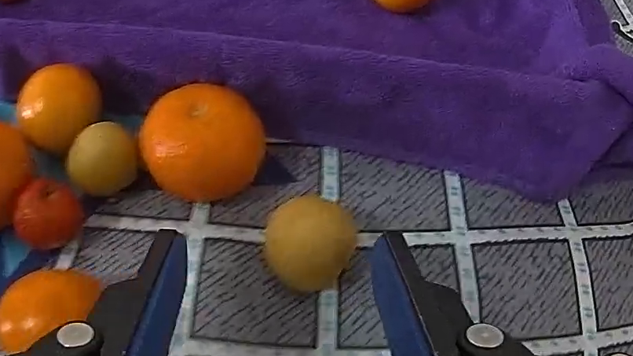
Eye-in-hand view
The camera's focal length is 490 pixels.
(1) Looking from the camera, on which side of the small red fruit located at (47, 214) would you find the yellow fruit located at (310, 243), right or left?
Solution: right
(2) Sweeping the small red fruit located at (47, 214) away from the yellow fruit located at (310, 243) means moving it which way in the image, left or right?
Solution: left
